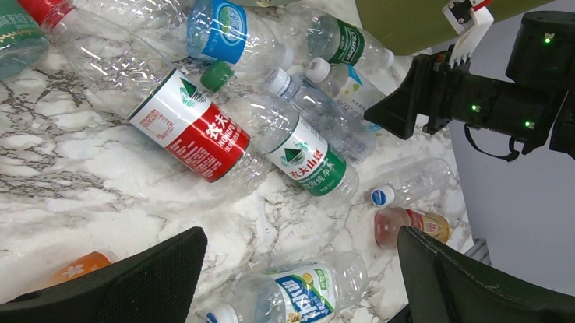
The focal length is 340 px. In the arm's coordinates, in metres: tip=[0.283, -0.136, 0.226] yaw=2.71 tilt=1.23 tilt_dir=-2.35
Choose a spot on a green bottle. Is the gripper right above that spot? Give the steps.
Green bottle: pixel (16, 44)
Going straight down, the gripper lands at: (140, 248)
Gap right in the image: about -0.104 m
Gap up in the image: about 0.125 m
Image right, in the arm's axes = (cos(yaw), sin(yaw)) = (cos(2.71), sin(2.71)) = (-0.908, 0.418)
Image up, in the arm's axes = (-sin(yaw), cos(yaw)) = (-0.418, -0.908)
Move = gap right * image right + gap up * image up = -0.104 * (-0.908, 0.418) + 0.125 * (-0.418, -0.908) = (0.042, -0.157) m
New position = tip + move = (0.283, -0.136) + (0.042, -0.157) = (0.325, -0.293) m
Distance to move = sqrt(0.042^2 + (-0.157)^2) = 0.163 m
Lined up (within 0.02 m)? 0.163 >= 0.02, so no
